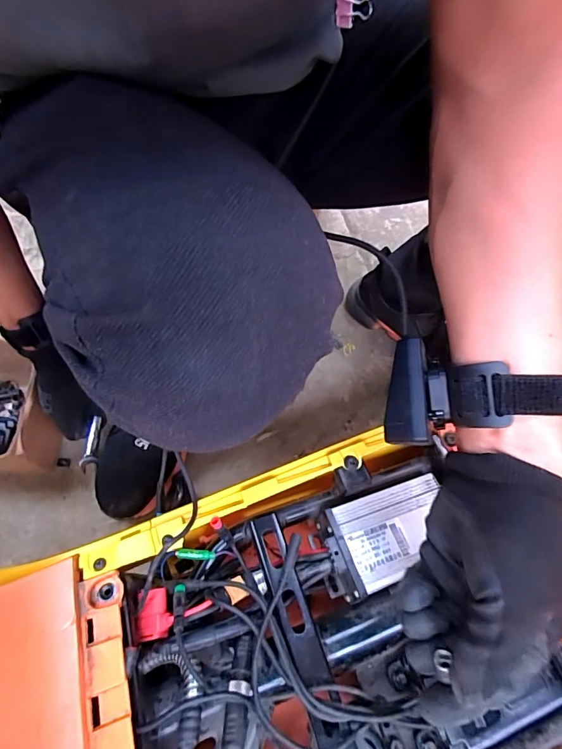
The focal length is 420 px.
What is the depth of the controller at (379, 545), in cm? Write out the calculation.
Opposite edges: (321, 530), (438, 487)
Physical size ≈ 10.2 cm
Size in pixels = sqrt((438 - 321)^2 + (530 - 487)^2) = 125 px
Distance from the camera = focal length * physical size / size in pixels = 420 * 10.2 / 125 = 34.3 cm
